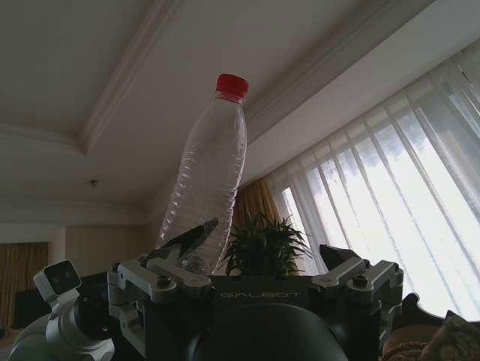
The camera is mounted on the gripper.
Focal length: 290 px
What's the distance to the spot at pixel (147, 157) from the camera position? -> about 2.63 meters
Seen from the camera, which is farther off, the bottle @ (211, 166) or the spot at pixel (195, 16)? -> the spot at pixel (195, 16)
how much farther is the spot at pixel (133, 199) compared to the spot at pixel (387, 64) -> about 1.52 meters
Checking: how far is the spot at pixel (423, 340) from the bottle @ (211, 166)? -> about 1.79 meters
